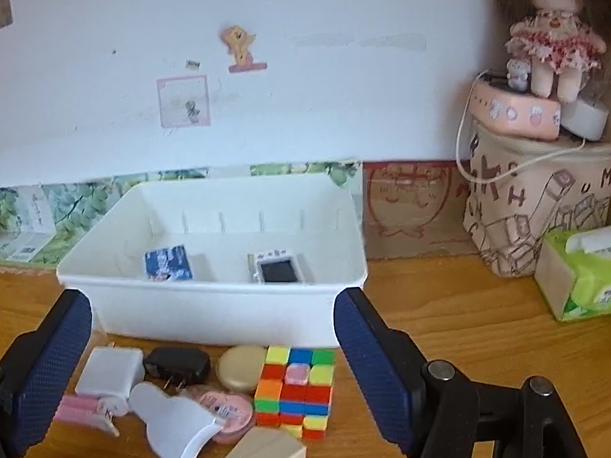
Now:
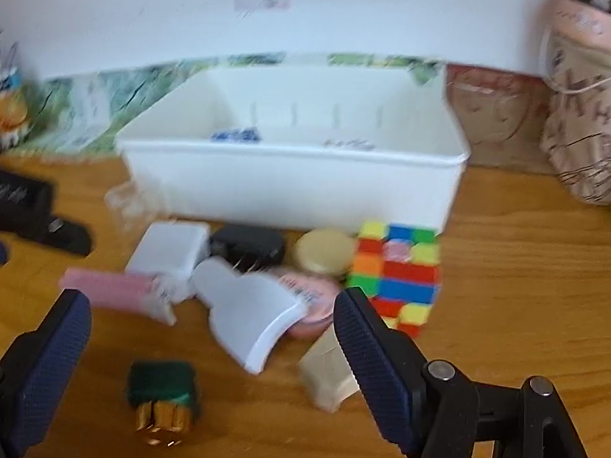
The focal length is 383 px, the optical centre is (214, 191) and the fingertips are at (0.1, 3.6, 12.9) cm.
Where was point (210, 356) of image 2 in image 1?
out of view
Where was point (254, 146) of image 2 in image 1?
[178, 281]
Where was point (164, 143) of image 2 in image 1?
[98, 279]
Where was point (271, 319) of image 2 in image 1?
[193, 435]
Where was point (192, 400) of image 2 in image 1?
out of view
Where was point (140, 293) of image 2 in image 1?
[88, 412]
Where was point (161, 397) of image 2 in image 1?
out of view
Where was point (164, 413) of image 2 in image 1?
out of view
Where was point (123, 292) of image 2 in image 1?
[74, 410]
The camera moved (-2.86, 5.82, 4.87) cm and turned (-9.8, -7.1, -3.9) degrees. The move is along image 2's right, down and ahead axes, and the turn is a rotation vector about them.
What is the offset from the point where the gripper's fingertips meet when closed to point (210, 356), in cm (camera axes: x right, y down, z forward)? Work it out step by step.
In image 1: out of view, so can't triangulate
Depth ≈ 23.8 cm
Right of the camera ≈ -0.3 cm
Down from the camera ≈ 11.0 cm
From the fingertips = (right, down, depth) − fingertips = (-0.3, 11.0, 23.8) − (0.1, 3.6, 12.9) = (-0.4, 7.4, 10.9) cm
Between the fingers? no
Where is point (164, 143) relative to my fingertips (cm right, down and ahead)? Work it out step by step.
In image 1: (98, 279)
Lens distortion: too large to triangulate
Depth ≈ 32.6 cm
Right of the camera = (x − centre x) × depth ÷ focal length = (164 − 214) × 32.6 ÷ 383 = -4.3 cm
Down from the camera = (y − centre y) × depth ÷ focal length = (143 − 191) × 32.6 ÷ 383 = -4.1 cm
From the fingertips = (right, down, depth) − fingertips = (-4.3, -4.1, 32.6) − (0.1, 3.6, 12.9) = (-4.4, -7.7, 19.7) cm
Between the fingers? no
